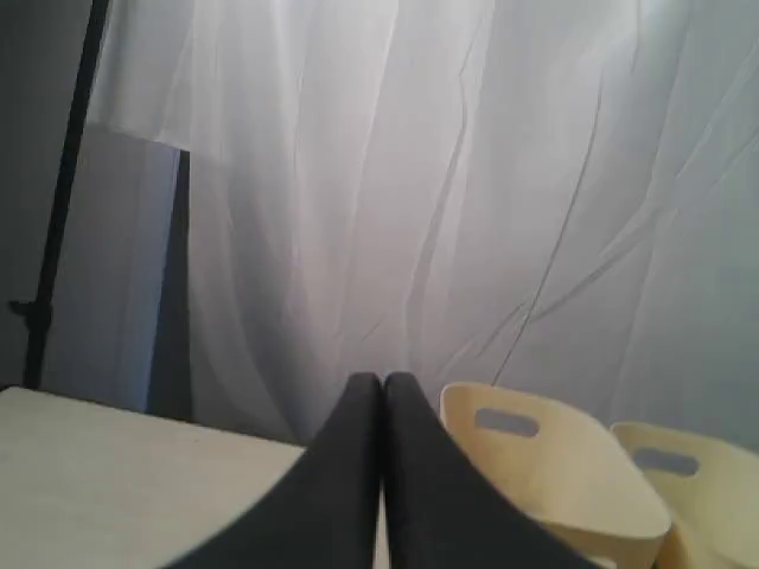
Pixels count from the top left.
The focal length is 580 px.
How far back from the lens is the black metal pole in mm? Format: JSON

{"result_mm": 814}

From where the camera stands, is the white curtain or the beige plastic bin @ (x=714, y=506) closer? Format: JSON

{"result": "beige plastic bin"}

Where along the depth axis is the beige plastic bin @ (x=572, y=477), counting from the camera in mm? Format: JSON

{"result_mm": 651}

